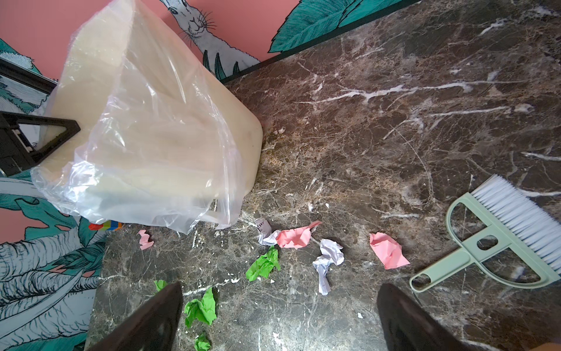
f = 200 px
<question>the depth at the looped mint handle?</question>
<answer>Its depth is about 9.5 inches.</answer>
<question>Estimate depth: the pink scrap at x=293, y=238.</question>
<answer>Looks like 13.8 inches.</answer>
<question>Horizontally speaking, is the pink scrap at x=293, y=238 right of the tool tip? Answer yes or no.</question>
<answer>yes</answer>
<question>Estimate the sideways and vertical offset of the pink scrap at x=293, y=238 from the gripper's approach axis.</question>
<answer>Go 1.2 inches to the right and 6.0 inches down.</answer>
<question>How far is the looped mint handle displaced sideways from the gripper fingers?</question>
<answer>9.3 inches to the right.</answer>
